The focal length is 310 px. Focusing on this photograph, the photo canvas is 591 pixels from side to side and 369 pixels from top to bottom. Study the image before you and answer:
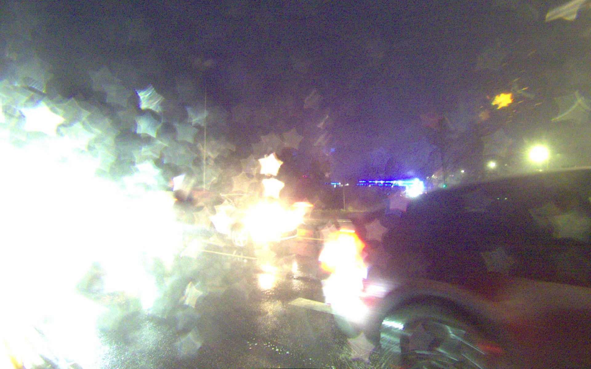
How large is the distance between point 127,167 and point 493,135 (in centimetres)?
6100

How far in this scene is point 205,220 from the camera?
8488mm

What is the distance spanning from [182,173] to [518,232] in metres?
57.3

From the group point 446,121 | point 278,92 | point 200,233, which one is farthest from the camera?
point 446,121

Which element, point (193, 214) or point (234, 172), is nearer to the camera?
point (193, 214)

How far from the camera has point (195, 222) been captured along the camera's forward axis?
8.81 metres

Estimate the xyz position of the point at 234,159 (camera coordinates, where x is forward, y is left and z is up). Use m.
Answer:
(49.53, 9.14, 3.80)

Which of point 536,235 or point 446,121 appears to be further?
point 446,121

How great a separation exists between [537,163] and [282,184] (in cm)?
4112

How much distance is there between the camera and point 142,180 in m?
53.0

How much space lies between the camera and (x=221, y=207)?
26.6 feet

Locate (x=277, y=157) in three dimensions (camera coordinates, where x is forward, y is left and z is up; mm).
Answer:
(43850, 1976, 3641)

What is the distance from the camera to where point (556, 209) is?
2935 mm

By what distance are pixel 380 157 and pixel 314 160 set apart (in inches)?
975

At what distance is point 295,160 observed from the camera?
4440 cm

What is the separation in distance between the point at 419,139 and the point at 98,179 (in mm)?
71028

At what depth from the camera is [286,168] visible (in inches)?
1768

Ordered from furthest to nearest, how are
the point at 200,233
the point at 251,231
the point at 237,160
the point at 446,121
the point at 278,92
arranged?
the point at 237,160
the point at 446,121
the point at 200,233
the point at 251,231
the point at 278,92

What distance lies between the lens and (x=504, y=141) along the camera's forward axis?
3357 centimetres

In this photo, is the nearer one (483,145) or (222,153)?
(483,145)

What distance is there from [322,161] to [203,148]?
24.5 meters

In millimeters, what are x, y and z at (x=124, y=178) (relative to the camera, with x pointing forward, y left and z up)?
(56739, 30720, 967)

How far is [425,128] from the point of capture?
3119 cm
